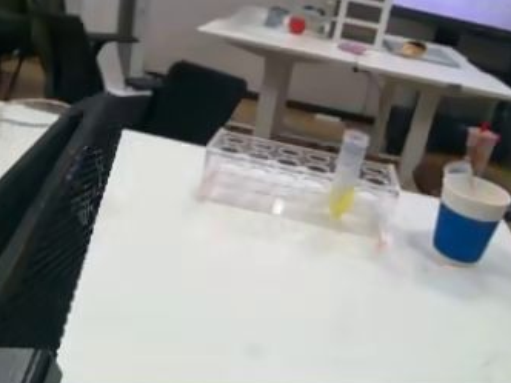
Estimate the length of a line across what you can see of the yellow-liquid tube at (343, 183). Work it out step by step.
Physical size ≈ 10.9 cm
Edges: (334, 216), (358, 131)
Size in pixels = √((358 - 334)² + (216 - 131)²) = 88 px
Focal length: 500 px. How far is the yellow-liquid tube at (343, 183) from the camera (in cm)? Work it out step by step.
Depth = focal length × physical size / size in pixels = 500 × 10.9 / 88 = 61.9 cm
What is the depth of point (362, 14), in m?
2.120
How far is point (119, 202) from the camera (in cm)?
59.3
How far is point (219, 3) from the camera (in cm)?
340.6
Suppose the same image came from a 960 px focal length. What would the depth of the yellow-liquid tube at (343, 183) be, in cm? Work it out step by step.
Depth = focal length × physical size / size in pixels = 960 × 10.9 / 88 = 118.9 cm
